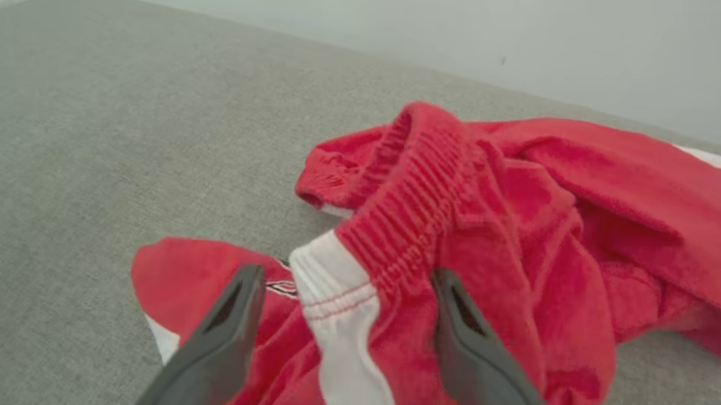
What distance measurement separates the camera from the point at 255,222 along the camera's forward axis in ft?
0.69

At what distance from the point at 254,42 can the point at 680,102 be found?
0.50 metres

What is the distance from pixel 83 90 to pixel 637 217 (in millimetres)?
351

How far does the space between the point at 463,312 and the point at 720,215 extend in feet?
0.40

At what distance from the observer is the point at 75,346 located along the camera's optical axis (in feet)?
0.55

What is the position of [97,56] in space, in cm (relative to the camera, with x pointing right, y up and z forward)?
(-21.8, 12.1, 33.5)

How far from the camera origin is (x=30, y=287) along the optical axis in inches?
7.29

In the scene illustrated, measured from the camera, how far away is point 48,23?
379 mm

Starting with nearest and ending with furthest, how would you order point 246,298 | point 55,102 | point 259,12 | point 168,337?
point 246,298
point 168,337
point 55,102
point 259,12

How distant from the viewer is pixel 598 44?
49.7cm

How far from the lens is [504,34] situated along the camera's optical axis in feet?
1.75

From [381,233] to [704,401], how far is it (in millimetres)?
162

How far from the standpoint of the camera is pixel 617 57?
0.50 meters

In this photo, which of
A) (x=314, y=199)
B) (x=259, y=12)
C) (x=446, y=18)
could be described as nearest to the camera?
(x=314, y=199)

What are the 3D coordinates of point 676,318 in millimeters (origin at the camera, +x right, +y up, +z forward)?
(112, -41, 145)

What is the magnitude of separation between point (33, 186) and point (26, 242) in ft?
0.15

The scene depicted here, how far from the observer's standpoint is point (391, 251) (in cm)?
9.8

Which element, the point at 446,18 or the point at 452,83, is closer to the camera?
the point at 452,83

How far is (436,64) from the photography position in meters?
0.60

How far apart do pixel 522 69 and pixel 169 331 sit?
0.54 metres

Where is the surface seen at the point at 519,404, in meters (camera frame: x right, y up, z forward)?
(0.027, -0.034, 0.068)

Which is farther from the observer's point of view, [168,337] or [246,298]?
[168,337]

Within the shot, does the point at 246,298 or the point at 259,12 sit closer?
the point at 246,298
